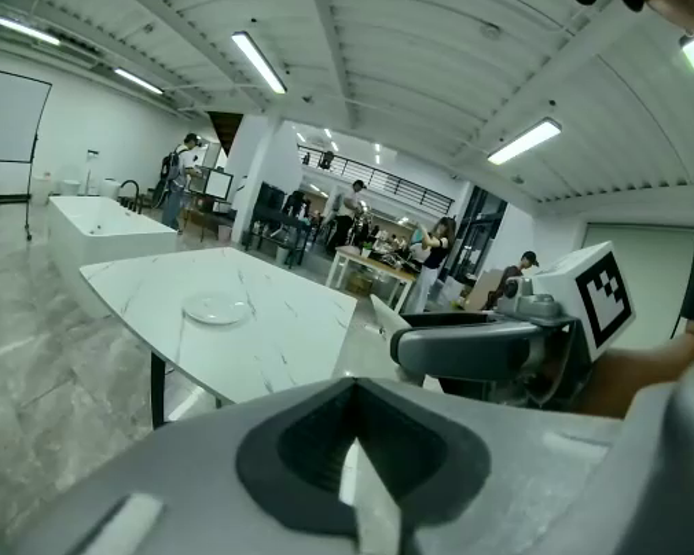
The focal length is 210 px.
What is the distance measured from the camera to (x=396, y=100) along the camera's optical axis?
2.30m

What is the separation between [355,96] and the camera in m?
2.51

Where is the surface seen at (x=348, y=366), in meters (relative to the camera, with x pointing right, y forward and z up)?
(0.010, 1.691, -0.758)

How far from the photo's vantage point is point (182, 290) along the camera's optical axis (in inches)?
19.04

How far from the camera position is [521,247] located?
3333 mm

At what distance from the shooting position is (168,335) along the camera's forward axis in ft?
1.07

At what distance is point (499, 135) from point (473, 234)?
11.828 feet

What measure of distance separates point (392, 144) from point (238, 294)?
368.0cm

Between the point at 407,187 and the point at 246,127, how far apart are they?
167.33 inches

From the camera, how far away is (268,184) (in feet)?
14.26

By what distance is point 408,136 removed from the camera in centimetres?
309.2

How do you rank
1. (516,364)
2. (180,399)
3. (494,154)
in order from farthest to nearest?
(494,154) > (180,399) > (516,364)

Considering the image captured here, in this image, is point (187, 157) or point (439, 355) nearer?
point (439, 355)

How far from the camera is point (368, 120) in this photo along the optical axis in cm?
307.1

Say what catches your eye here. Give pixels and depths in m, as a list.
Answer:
- plate [216,309]: 0.472 m

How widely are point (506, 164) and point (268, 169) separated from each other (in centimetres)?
456.5

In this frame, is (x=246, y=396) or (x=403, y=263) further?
(x=403, y=263)

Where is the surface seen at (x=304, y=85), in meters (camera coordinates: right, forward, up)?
(-0.690, 2.522, 3.019)
